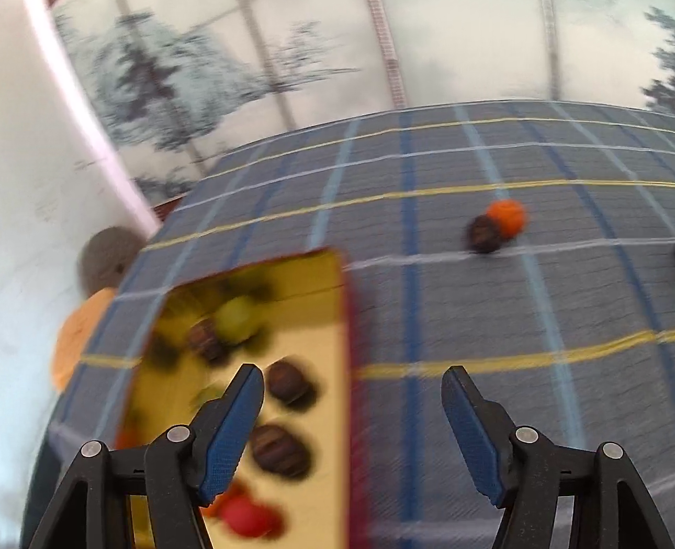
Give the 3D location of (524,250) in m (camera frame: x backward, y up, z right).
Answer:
(-0.248, 0.022, 0.164)

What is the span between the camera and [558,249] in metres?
0.237

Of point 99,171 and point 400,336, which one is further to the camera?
point 99,171

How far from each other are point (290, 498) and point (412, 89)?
971 mm

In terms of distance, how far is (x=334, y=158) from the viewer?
483 millimetres

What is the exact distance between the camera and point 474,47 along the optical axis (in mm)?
674

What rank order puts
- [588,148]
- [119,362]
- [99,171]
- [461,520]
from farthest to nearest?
1. [99,171]
2. [588,148]
3. [119,362]
4. [461,520]

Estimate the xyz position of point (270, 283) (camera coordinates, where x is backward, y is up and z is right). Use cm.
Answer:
(-26.8, -0.8, -5.7)

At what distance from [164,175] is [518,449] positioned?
5.596 ft

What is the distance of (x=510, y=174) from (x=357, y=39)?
0.726 m

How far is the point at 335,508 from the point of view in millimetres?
155

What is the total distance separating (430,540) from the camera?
126 millimetres

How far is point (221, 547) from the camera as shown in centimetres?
14.9

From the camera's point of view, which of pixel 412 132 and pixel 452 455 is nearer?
pixel 452 455

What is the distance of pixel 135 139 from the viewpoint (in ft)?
4.078

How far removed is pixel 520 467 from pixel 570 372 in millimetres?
154

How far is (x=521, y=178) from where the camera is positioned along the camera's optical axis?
322 mm

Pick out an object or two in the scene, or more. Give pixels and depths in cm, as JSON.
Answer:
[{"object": "grey plaid tablecloth", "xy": [507, 349], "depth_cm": 19.4}, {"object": "orange fruit", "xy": [507, 217], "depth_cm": 25.1}, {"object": "dark brown fruit", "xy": [483, 234], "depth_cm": 24.9}, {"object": "painted screen", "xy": [297, 35], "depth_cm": 83.1}]
